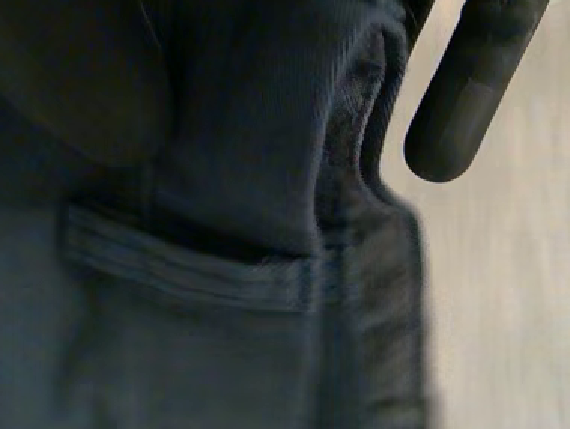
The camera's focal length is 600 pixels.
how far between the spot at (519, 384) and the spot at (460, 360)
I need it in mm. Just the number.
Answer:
57
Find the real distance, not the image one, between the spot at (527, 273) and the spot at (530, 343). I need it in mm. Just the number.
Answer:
67
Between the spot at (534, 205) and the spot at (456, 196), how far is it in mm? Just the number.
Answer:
75
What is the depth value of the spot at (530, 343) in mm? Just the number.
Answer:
594
